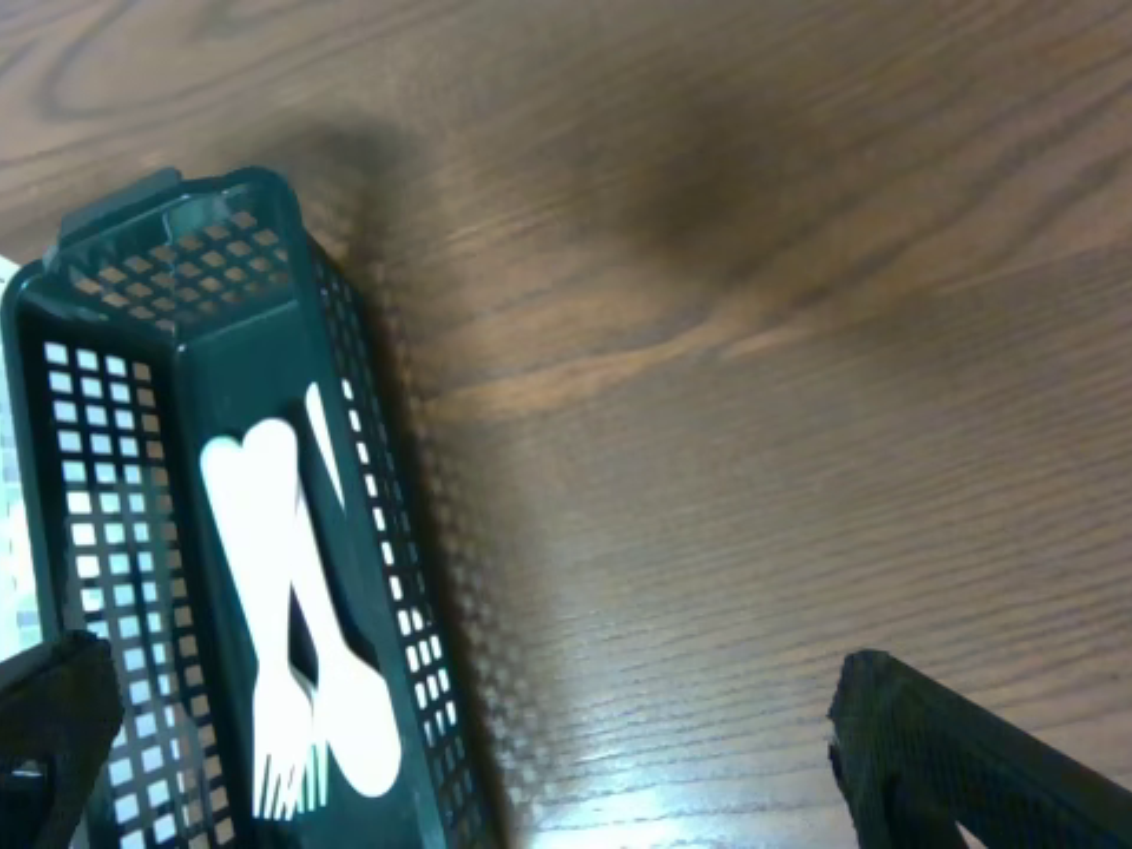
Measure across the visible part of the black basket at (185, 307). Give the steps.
Actual size ≈ 13.6 cm
Opposite edges: (35, 569), (409, 488)
Apparent size = √((409 − 35)² + (569 − 488)²) = 383 px
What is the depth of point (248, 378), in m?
0.344
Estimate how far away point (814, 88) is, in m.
0.295
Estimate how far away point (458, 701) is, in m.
0.299
